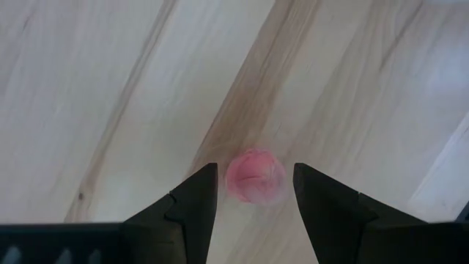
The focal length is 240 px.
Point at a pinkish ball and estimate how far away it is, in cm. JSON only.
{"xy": [255, 176], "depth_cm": 12.7}
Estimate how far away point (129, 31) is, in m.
0.112
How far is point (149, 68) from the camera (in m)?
0.117
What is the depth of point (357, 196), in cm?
7.1
